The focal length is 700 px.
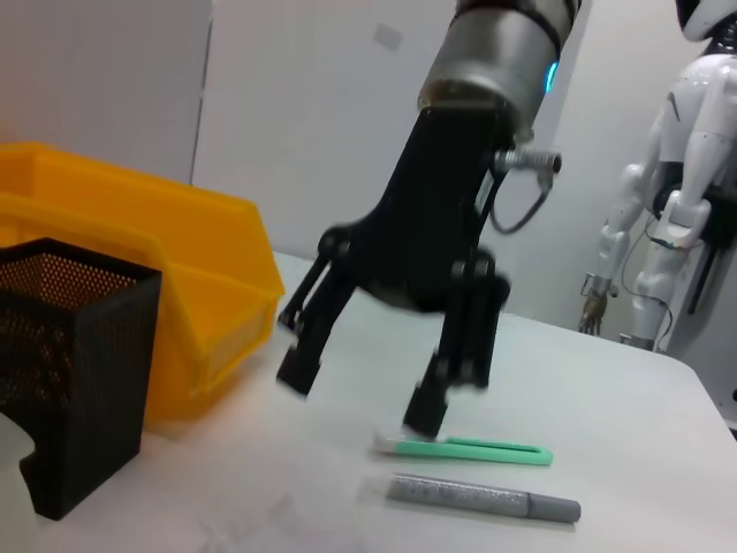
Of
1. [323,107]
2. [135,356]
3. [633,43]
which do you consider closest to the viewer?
[135,356]

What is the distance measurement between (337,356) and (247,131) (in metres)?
0.352

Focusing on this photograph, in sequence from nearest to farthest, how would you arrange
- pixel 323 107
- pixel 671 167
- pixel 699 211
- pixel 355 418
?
pixel 355 418 < pixel 323 107 < pixel 699 211 < pixel 671 167

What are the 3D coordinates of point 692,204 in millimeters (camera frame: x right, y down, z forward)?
(831, -188, 1772)

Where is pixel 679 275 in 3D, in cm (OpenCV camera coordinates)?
(85.9, -1.0, 190.4)

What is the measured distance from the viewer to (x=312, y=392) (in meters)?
0.518

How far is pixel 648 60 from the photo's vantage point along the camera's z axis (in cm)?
242.8

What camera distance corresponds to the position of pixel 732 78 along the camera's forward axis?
1.750 metres

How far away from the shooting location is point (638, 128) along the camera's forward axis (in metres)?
2.478

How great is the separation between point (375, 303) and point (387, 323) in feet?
0.177

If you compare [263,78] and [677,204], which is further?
[677,204]

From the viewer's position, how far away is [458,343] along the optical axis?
0.319m

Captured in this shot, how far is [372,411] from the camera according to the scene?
1.673ft

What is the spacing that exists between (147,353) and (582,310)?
95.85 inches

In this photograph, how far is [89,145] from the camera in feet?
2.065

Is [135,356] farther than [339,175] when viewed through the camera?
No

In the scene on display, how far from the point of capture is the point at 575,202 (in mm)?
2582

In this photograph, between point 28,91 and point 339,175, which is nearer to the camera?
point 28,91

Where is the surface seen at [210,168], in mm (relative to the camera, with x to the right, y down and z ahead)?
(-180, -132, 840)

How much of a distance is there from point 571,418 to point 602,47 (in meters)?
2.201

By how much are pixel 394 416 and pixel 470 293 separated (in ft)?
0.696

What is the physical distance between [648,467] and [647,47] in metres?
2.253

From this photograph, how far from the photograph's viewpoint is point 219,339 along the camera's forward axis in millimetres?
428
